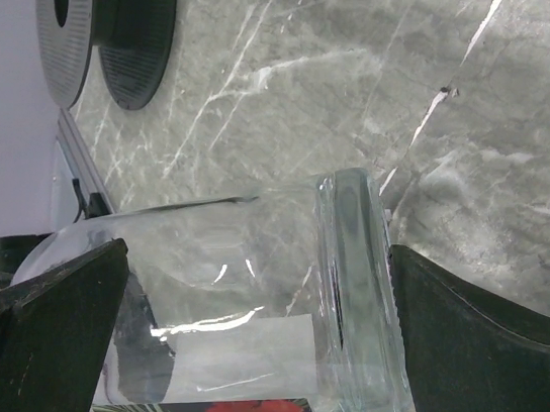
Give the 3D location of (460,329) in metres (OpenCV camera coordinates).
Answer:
(0.038, 0.025, 0.090)

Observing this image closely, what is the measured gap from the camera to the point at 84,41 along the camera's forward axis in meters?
0.335

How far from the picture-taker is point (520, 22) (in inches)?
6.11

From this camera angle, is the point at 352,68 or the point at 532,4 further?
the point at 352,68

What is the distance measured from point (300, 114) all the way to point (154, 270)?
127 millimetres

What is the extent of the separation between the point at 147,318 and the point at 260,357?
0.046m

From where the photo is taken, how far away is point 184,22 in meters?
0.344

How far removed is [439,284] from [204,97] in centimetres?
26.5

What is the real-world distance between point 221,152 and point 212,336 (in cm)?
18.6

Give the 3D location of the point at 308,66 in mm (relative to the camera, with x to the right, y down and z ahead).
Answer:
(19, -77, 241)

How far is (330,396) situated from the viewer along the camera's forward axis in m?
0.138

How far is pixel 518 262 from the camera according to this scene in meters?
0.165

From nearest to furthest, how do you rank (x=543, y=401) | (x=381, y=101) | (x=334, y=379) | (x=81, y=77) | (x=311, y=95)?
(x=543, y=401) → (x=334, y=379) → (x=381, y=101) → (x=311, y=95) → (x=81, y=77)

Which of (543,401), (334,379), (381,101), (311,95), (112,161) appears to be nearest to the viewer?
(543,401)

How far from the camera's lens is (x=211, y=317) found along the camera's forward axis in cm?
15.7

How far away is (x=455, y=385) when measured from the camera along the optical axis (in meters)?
0.093

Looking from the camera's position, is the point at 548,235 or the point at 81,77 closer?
the point at 548,235

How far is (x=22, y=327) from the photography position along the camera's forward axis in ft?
0.288

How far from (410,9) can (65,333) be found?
0.180 m

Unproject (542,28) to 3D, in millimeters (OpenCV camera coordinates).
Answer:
(93, -61, 150)

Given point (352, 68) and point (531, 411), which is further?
point (352, 68)

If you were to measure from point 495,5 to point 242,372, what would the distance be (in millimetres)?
161

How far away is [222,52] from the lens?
30.6 centimetres
